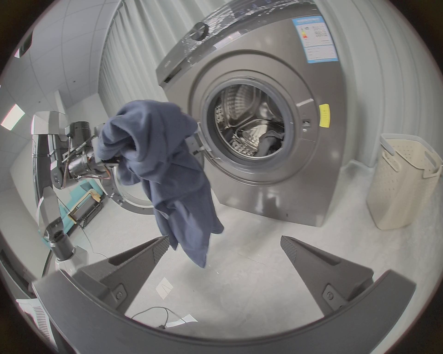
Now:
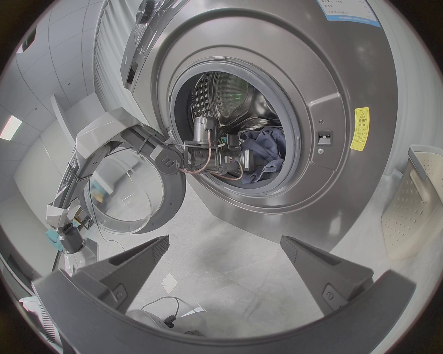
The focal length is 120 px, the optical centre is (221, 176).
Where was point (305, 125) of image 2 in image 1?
[295, 116]
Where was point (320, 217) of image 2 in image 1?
[310, 181]
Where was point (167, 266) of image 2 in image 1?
[173, 253]
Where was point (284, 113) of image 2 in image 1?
[284, 109]
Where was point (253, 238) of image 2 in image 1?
[256, 221]
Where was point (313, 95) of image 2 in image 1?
[299, 100]
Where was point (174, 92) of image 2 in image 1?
[212, 92]
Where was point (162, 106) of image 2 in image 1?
[196, 101]
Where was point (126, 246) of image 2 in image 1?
[125, 239]
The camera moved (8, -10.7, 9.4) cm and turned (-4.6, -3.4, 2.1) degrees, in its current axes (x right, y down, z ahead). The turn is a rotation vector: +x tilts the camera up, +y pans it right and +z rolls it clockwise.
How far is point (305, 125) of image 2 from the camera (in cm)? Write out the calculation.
Match in image 1: (295, 116)
Lens distortion: too large to triangulate
Depth ~ 12.8 cm
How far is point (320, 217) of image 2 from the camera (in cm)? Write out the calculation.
Match in image 1: (310, 181)
Lens distortion: too large to triangulate
Depth ~ 20.6 cm
